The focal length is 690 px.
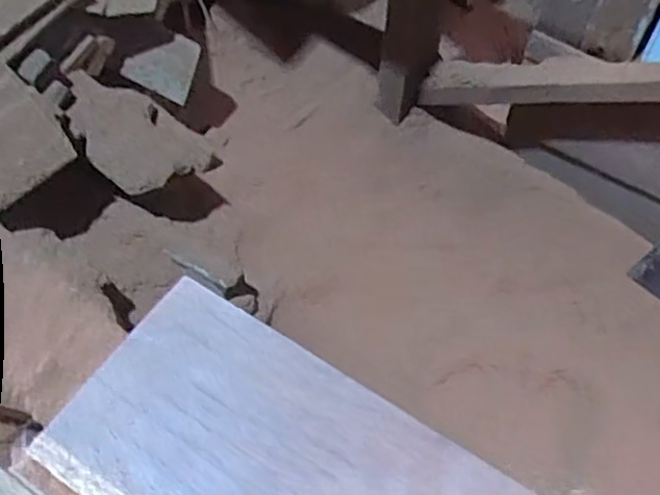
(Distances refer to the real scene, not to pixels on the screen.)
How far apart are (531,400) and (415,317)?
243 millimetres

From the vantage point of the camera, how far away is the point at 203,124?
127.5cm

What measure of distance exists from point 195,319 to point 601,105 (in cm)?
91.1

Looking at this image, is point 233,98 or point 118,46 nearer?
point 118,46

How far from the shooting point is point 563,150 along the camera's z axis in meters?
1.304

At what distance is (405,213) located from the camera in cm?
133.8

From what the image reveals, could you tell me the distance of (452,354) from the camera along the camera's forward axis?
4.047 feet

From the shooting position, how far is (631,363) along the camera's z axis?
1182 mm

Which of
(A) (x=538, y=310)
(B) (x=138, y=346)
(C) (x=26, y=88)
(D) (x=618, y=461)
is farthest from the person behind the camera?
(A) (x=538, y=310)

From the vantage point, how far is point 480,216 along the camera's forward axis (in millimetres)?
1360

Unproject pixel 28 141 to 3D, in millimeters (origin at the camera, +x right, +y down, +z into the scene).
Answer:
(-419, -147, 965)

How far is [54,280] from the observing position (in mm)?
898

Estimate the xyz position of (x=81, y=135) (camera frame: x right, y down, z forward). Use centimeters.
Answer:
(-38.8, -17.5, 108.5)

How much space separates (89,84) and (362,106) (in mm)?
521

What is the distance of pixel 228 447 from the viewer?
1.228 ft

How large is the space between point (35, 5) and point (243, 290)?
52.7 centimetres

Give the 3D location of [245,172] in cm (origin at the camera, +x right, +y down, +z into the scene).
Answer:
(-15.8, -14.1, 129.6)

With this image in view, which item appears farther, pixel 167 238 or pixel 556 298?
pixel 556 298

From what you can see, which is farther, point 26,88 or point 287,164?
point 287,164

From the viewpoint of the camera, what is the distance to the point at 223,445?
0.375 m

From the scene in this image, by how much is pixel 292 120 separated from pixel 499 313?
542 mm

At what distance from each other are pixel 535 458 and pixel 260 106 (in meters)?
0.807

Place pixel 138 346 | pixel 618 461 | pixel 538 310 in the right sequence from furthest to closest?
pixel 538 310 > pixel 618 461 > pixel 138 346
